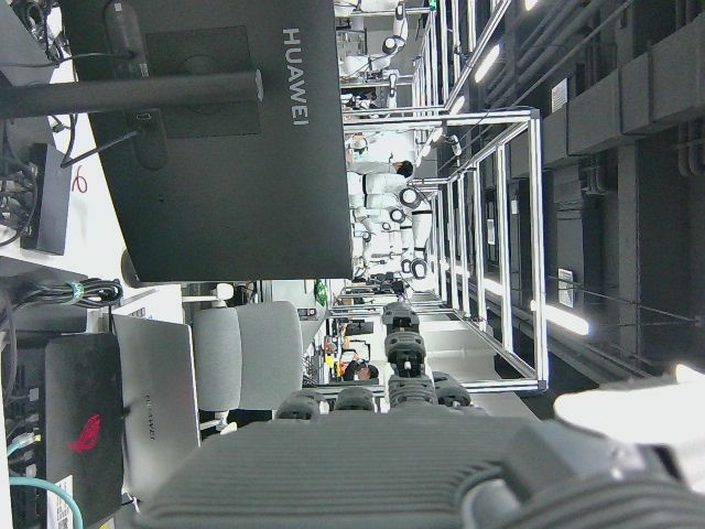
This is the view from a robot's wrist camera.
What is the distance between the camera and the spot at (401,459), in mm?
It's roughly 84 millimeters from the lens.
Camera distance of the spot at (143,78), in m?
The depth is 0.534 meters.
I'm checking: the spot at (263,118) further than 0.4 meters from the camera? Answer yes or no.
yes
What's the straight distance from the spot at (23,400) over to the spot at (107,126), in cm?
Best guess: 35.0 centimeters.
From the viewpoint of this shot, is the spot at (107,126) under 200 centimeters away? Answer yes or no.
yes
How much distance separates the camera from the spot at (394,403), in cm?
Estimated at 19.5 centimeters.
